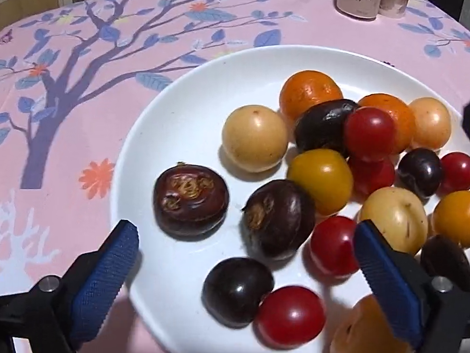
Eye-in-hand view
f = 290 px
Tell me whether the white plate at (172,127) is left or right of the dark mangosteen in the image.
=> left
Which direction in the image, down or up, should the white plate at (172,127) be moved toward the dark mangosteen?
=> down
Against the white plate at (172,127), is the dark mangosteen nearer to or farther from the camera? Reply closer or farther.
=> closer
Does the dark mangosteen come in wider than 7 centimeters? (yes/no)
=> No.
